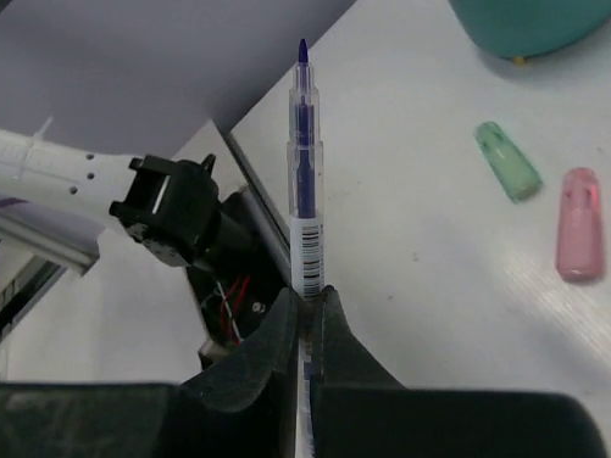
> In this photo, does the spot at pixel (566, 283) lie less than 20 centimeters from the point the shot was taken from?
No
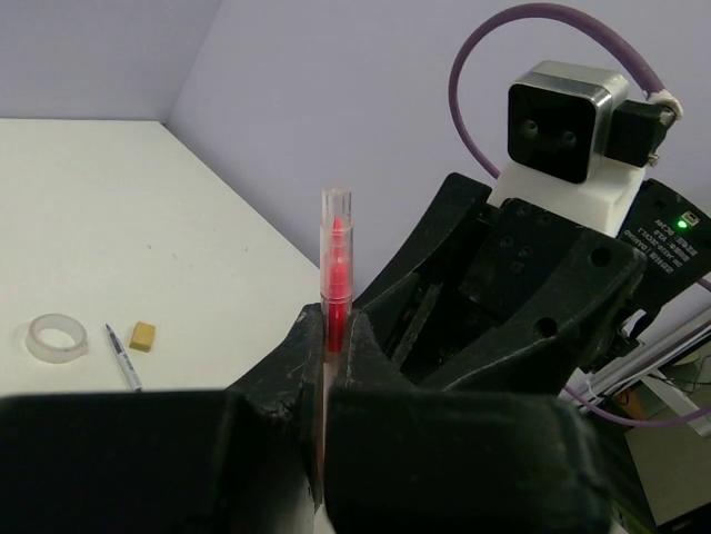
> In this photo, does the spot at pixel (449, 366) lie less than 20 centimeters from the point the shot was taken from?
Yes
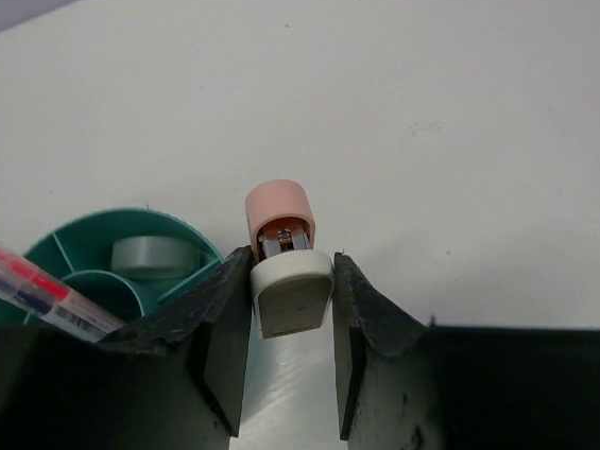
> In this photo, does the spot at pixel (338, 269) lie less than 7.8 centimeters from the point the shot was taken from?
No
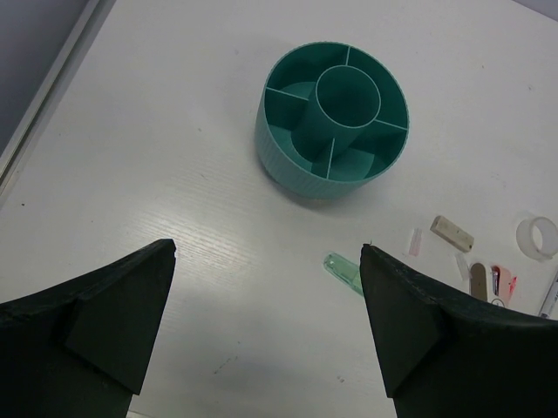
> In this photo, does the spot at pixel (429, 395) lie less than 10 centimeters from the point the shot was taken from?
Yes
